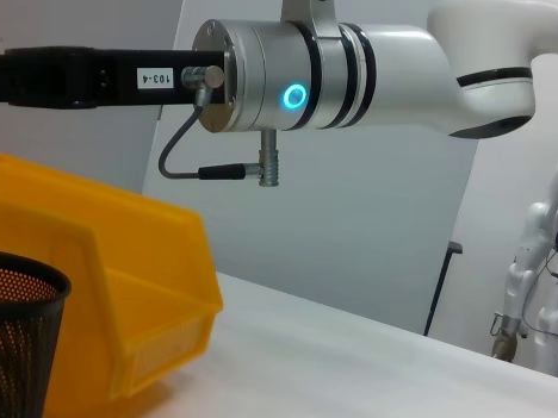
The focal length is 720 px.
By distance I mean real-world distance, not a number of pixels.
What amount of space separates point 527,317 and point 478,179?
0.549m

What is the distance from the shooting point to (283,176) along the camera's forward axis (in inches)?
35.97

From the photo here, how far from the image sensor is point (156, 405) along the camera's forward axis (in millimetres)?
481

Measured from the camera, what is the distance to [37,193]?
0.559 metres

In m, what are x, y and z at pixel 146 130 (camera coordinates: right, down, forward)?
(-0.162, -0.096, 0.881)

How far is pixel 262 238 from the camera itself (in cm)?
92.6

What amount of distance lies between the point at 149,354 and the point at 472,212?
2.346 m

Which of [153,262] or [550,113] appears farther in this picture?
[550,113]

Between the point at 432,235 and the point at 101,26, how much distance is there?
18.62 inches

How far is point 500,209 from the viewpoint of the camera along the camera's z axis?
103.24 inches

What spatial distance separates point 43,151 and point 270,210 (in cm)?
32.2

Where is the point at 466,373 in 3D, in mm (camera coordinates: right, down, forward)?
(182, 160, 717)

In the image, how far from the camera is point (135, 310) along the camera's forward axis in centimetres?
53.2

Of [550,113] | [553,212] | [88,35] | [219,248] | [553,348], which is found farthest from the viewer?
[550,113]

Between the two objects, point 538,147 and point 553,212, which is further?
point 538,147

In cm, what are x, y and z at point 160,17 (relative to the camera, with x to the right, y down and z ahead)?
(-13.7, -22.2, 83.5)

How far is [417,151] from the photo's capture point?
2.979 feet

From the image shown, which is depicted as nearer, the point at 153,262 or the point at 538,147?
the point at 153,262

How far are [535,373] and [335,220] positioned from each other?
0.952 feet

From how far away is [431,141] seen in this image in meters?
0.906

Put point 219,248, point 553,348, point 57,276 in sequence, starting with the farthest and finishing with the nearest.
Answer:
1. point 553,348
2. point 219,248
3. point 57,276

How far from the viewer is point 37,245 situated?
412 millimetres

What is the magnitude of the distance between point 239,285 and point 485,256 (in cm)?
197.5
